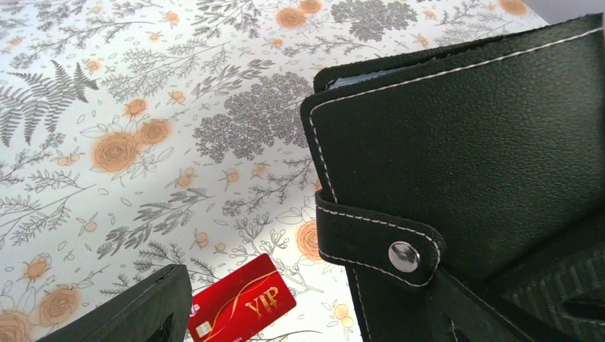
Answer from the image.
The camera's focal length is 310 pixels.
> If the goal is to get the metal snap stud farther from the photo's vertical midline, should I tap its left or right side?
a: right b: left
b: left
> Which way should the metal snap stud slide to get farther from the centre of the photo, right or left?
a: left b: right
b: right
